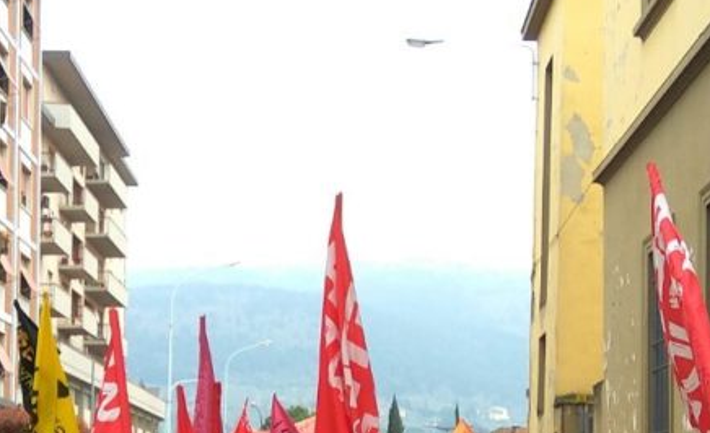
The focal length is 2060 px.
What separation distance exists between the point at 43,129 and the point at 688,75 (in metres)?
48.6

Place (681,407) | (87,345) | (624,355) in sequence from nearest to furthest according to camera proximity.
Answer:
1. (681,407)
2. (624,355)
3. (87,345)

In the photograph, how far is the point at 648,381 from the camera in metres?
22.9

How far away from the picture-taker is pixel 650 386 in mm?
22811

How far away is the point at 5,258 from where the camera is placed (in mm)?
53597

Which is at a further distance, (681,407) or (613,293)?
(613,293)

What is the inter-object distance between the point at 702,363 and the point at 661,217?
1.30m

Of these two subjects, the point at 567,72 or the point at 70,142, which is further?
the point at 70,142

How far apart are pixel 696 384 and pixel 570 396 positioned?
28.7 m

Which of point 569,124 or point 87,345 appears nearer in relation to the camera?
point 569,124

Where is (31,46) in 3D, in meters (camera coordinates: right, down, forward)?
(-9.19, -4.84, 58.45)

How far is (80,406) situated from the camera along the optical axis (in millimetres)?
71874

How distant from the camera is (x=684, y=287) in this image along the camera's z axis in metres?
7.21

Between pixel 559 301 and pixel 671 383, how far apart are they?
1604 centimetres

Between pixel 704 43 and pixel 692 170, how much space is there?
1701 mm

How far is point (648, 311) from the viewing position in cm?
2295

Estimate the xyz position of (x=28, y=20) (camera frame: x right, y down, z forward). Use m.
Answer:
(-9.15, -5.50, 57.59)

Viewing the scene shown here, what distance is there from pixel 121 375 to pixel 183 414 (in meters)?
3.30

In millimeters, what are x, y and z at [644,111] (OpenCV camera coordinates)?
(3119, -1133, 22451)

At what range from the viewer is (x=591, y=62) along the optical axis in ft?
121

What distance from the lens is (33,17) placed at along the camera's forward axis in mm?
58220

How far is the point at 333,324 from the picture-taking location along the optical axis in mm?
9286

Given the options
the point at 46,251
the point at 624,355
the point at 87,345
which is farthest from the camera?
the point at 87,345
